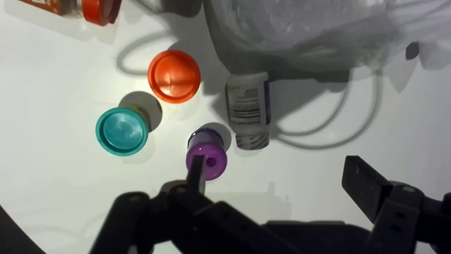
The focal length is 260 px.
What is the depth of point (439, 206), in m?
0.111
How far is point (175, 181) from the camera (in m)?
0.344
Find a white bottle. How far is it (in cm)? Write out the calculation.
Pixel: (248, 103)
Edges: (245, 74), (251, 149)
Span in pixels = √((251 - 245)² + (149 - 74)²) = 75 px
Actual span ≈ 8.4 cm
Distance = focal length × actual span / span in pixels = 260 × 8.4 / 75 = 29.1 cm
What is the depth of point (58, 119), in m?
0.305
